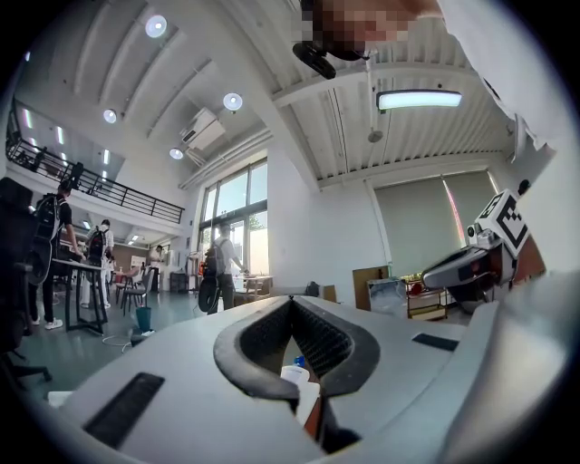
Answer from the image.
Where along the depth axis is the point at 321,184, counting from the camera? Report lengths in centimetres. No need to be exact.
It's about 293 cm away.
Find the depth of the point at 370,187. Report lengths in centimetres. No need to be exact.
Estimated at 260 cm.
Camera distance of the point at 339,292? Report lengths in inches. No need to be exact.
It's about 94 in away.
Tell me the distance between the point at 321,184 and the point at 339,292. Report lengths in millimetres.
They're about 2279 mm apart.
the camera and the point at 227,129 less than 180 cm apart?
No
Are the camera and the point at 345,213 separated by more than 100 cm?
Yes
